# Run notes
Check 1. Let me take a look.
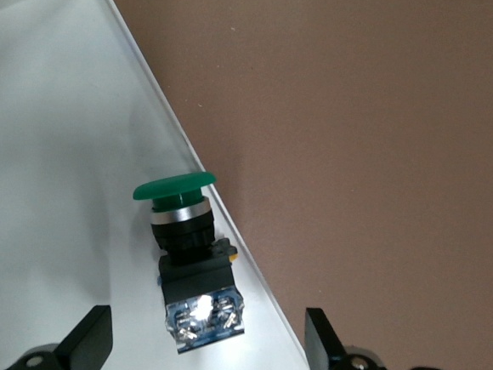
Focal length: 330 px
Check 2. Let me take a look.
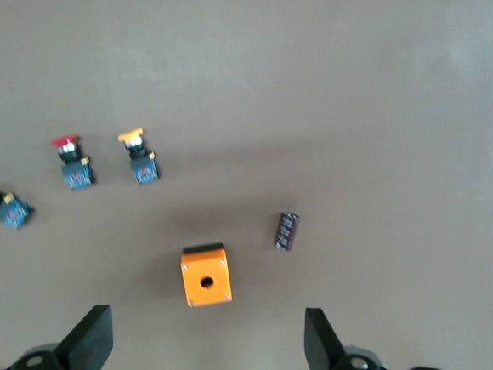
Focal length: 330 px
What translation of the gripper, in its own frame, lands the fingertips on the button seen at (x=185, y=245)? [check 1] 11 mm left; 38 mm up; 7 mm back.
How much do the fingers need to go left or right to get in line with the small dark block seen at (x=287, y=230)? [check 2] 107 mm right.
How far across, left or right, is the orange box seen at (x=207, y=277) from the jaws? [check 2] 29 mm left.
